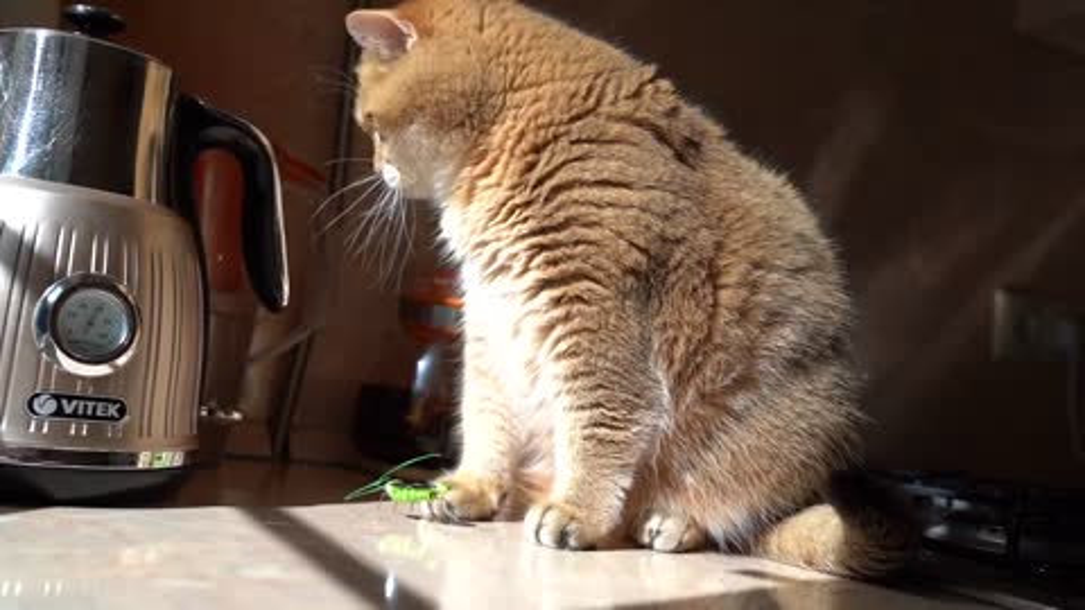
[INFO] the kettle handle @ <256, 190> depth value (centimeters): 94.9
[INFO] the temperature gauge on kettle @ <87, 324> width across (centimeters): 5.2
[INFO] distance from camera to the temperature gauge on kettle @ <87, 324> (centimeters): 83.9
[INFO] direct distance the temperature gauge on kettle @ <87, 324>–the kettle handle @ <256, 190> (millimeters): 147
